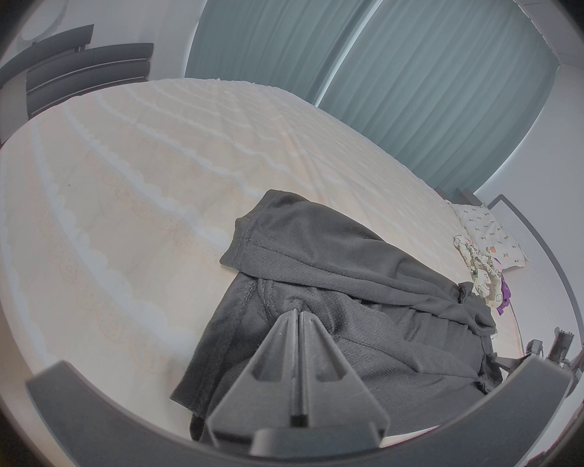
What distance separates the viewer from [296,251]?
0.417 ft

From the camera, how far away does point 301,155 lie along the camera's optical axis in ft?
0.959

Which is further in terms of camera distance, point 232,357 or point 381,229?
point 381,229

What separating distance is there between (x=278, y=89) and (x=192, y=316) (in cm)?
126.2

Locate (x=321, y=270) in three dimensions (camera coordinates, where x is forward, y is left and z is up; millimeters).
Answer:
(124, -21, -27)

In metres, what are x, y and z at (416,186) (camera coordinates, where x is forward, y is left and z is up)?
(0.743, -0.654, 0.243)

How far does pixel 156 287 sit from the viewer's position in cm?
9.2

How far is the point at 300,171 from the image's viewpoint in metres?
0.258

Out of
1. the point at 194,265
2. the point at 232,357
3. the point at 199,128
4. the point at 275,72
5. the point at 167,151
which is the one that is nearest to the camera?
the point at 232,357

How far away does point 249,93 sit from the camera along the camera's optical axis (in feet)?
1.656

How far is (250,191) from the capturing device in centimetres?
18.6

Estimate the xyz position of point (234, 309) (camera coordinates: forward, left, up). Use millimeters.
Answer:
(99, 36, -47)

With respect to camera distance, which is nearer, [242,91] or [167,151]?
[167,151]

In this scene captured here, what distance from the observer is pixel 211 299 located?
0.345 ft

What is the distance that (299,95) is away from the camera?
120.7 centimetres

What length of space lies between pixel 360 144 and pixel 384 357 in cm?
84.1

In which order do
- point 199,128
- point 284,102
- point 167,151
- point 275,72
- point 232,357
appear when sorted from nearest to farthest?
point 232,357 → point 167,151 → point 199,128 → point 284,102 → point 275,72

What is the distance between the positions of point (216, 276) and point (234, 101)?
48.8cm

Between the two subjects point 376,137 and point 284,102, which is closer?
point 284,102

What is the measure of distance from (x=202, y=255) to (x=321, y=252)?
9.5 cm

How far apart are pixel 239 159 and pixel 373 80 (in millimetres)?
1509

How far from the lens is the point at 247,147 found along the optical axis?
0.244 metres

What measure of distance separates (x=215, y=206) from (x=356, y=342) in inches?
6.36
